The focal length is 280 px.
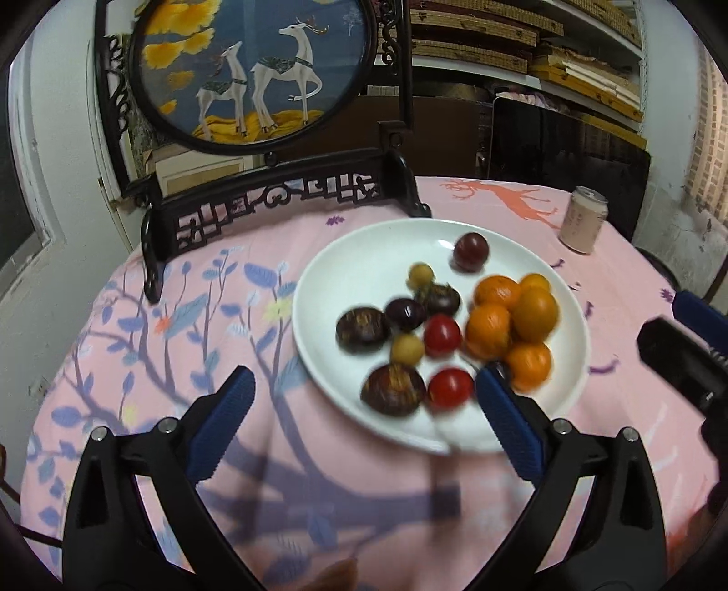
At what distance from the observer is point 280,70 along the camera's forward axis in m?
0.245

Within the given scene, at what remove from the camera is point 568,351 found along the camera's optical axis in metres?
0.185

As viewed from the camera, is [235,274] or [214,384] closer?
[214,384]

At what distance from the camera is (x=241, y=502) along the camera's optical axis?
12.5cm

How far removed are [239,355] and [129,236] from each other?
1.286m

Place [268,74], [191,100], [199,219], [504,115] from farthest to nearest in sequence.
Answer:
[504,115] → [199,219] → [268,74] → [191,100]

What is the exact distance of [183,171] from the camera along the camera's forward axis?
950 millimetres

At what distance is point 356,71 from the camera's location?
0.929 ft

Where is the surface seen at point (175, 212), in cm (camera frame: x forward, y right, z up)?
(29.4, -24.3, 9.7)

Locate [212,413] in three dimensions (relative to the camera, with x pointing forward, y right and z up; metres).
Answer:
(0.075, -0.049, -0.041)

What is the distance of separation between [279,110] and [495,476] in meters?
0.410

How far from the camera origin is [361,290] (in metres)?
0.265

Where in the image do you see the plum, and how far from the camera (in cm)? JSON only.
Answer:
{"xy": [471, 251], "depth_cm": 26.6}

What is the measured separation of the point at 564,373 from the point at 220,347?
0.288 meters

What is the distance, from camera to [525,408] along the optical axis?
77 millimetres

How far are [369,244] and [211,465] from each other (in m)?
0.256

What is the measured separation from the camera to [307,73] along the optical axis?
0.857ft

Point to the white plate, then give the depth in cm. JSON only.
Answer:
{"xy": [564, 300], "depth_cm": 21.9}

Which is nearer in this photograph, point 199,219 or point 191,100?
point 191,100
